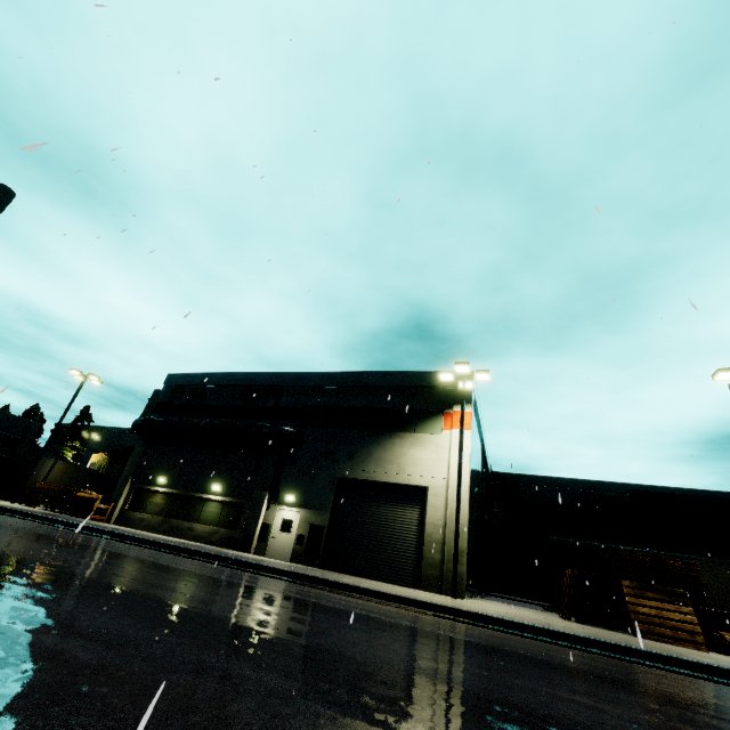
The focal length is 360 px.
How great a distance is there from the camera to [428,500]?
18.0 metres

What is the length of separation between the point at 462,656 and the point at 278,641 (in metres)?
3.03

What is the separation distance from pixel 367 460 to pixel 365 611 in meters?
11.6

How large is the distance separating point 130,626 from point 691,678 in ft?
36.2

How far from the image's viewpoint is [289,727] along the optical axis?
2.47 m

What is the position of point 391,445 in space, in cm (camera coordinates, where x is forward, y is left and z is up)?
(1998, -147, -440)

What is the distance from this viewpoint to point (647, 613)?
499 inches

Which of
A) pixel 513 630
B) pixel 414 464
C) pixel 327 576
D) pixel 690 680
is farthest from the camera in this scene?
pixel 414 464

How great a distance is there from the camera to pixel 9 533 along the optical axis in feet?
34.4

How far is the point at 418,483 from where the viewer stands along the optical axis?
18.5m

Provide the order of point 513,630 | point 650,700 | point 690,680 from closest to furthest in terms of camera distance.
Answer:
point 650,700
point 690,680
point 513,630

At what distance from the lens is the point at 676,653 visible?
960 centimetres

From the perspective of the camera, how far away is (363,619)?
7.27 meters

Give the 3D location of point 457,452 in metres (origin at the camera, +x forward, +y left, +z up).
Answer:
(18.42, -4.69, -4.40)

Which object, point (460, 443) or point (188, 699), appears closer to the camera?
point (188, 699)

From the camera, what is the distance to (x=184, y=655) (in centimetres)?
344

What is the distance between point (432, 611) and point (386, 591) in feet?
5.15

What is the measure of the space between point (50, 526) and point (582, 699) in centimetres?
2008

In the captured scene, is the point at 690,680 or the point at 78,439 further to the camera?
the point at 78,439

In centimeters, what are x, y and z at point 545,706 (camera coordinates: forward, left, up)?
(397, -197, -372)

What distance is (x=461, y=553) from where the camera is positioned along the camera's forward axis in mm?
16203

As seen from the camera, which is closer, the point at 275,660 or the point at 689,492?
the point at 275,660

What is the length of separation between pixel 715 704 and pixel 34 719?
884cm
